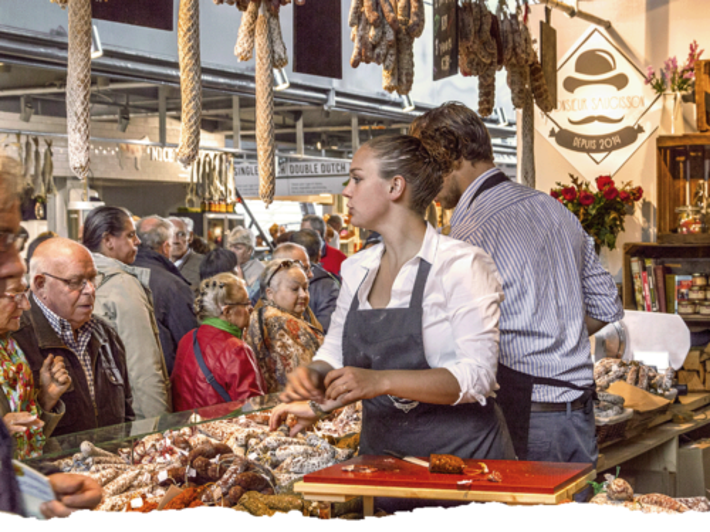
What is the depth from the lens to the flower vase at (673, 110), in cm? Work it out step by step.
Opposite edges: (672, 91), (672, 135)
Physical size parallel to the image plane ≈ 34.0 cm
Size in the image = 135 - 91 = 44 px
Focal length ≈ 820 px
Depth = focal length × physical size / size in the image = 820 × 34.0 / 44 = 633.6 cm
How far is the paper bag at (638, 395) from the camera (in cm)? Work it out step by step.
Opposite edges: (610, 384), (665, 406)
Physical size parallel to the image plane ≈ 33.6 cm
Size in the image = √((665 - 610)² + (406 - 384)²) = 59 px
Depth = focal length × physical size / size in the image = 820 × 33.6 / 59 = 467.0 cm
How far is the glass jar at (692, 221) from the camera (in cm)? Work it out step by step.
Opposite edges: (677, 219), (704, 219)
Physical size parallel to the image plane ≈ 19.6 cm
Size in the image = 704 - 677 = 27 px
Depth = focal length × physical size / size in the image = 820 × 19.6 / 27 = 595.3 cm
